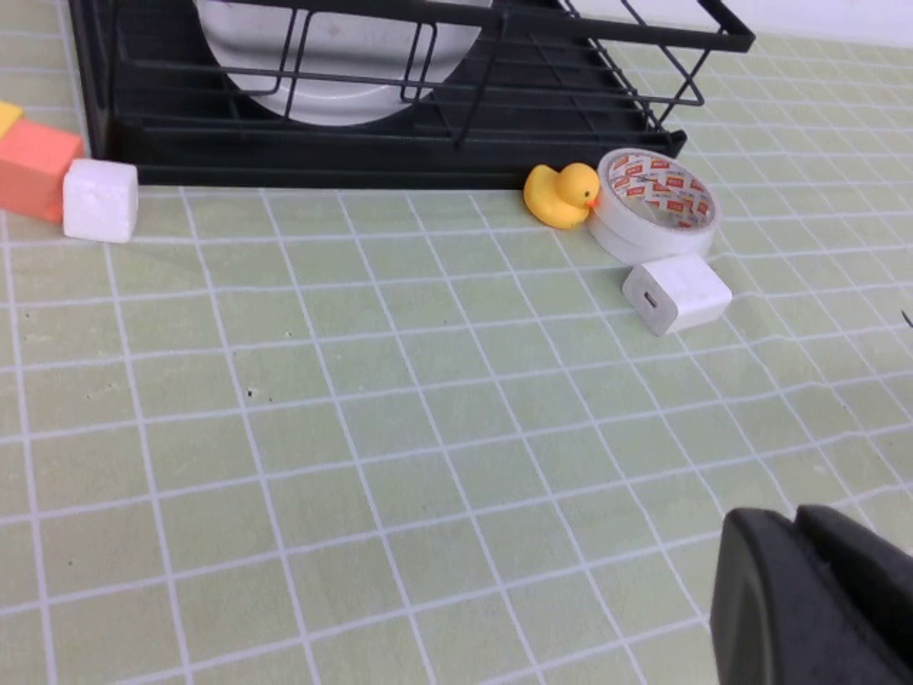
Someone behind the camera is looking at the white charger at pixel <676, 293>. Which way should they turn their head to see the orange block at pixel <39, 153>, left or right? left
Pushing a blind up over this picture from the bottom, which disappears first: the white charger or the orange block at pixel <39, 153>? the white charger
Suppose the arm on whichever side of the frame is closer handles the white charger. Is that the right-side arm? yes
Which side of the image, left or right, is nearer to the orange block at pixel <39, 153>? left
